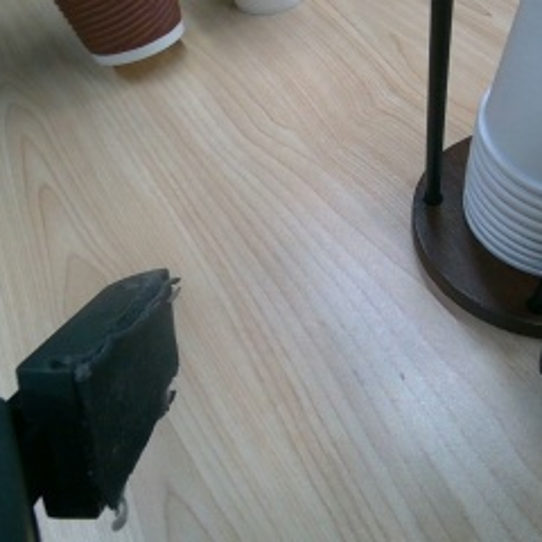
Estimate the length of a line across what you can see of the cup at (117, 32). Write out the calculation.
Real size ≈ 6.1 cm
Edges: (75, 32), (181, 32)
Size in pixels = 181 − 75 = 106 px
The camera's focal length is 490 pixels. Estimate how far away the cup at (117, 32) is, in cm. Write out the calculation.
Distance from the camera = focal length × real size / size in pixels = 490 × 6.1 / 106 = 28.2 cm
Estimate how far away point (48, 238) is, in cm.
24.7
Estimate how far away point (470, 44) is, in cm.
29.1
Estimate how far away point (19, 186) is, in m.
0.271
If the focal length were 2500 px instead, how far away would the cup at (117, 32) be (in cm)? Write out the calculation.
Distance from the camera = focal length × real size / size in pixels = 2500 × 6.1 / 106 = 143.9 cm
